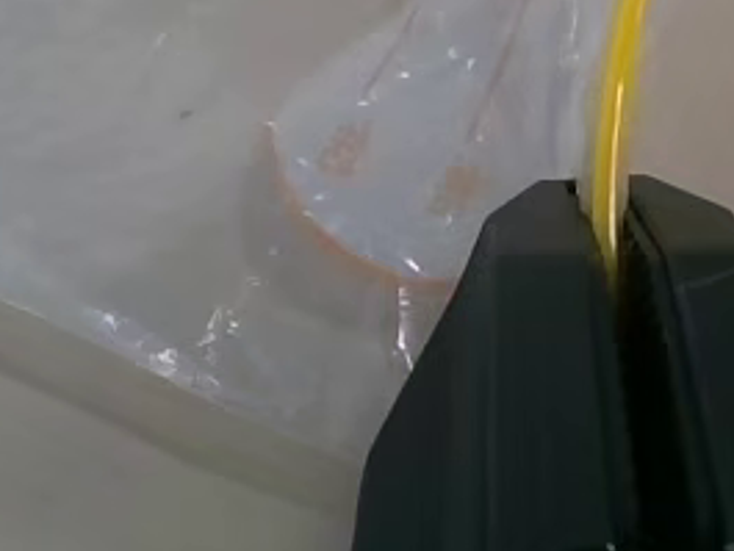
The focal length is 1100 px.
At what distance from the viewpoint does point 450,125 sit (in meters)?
0.125

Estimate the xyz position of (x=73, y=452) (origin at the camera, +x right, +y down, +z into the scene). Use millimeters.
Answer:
(-29, 17, 117)

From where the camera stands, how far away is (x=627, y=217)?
8.0cm

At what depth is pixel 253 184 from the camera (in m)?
0.126

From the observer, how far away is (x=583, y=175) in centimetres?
8.8

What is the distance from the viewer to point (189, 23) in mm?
141

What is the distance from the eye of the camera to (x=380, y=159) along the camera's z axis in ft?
0.410

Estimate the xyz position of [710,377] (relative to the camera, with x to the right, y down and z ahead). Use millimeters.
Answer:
(21, 6, 65)

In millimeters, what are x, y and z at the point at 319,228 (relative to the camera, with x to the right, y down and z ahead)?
(-5, -5, 121)

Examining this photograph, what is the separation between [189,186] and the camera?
127mm

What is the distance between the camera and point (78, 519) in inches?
4.43

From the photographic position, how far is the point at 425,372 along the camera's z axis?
7.2 centimetres
